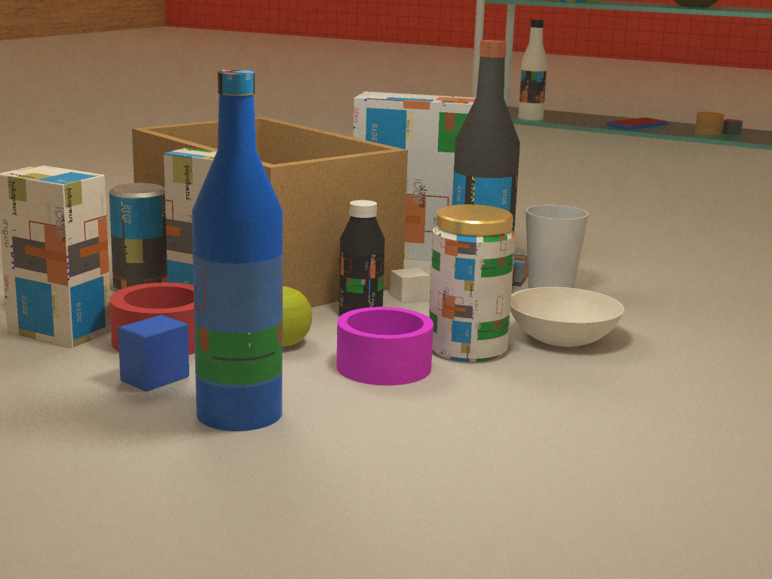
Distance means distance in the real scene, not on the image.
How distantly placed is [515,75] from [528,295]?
253.8 cm

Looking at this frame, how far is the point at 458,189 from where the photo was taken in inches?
51.36

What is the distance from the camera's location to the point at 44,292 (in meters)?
1.136

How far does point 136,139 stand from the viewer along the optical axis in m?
1.409

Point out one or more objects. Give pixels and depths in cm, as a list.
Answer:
- can (138,234): 128.8 cm
- jar (471,282): 110.4 cm

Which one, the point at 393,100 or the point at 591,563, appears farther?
the point at 393,100

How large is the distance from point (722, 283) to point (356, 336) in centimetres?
59.1

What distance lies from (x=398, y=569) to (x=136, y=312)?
18.30 inches

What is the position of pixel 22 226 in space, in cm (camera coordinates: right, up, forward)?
(-36.7, 6.4, 112.7)

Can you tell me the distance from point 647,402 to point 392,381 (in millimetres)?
242

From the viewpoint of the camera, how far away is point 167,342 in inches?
41.03

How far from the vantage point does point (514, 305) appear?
1.222m

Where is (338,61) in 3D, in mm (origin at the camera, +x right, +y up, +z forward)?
(-165, 800, 3910)

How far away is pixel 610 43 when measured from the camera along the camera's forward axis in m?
4.306

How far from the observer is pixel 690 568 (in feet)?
2.520

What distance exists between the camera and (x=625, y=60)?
4.252m

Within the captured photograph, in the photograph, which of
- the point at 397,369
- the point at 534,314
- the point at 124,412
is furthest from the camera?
the point at 534,314

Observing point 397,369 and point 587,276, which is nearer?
point 397,369
